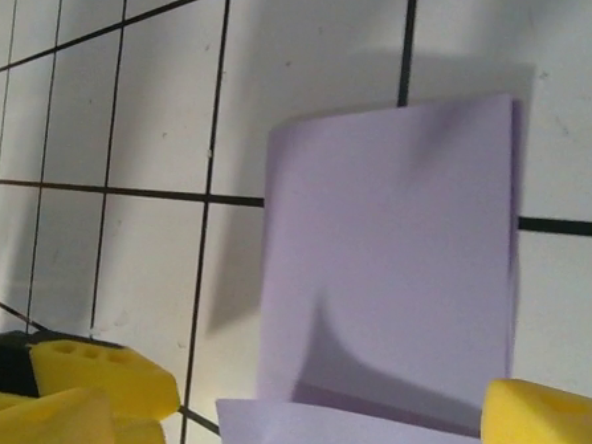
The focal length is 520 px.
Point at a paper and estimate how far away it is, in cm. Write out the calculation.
Location: (392, 223)
Opposite edges: (382, 415), (396, 111)
Apparent span = √((396 - 382)² + (415 - 111)²) = 304 px
True span ≈ 10.0 cm
Depth = focal length × true span / apparent span = 520 × 10.0 / 304 = 17.1 cm
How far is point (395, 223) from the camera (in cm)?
17.2
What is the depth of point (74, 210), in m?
0.34
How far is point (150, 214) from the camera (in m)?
0.28
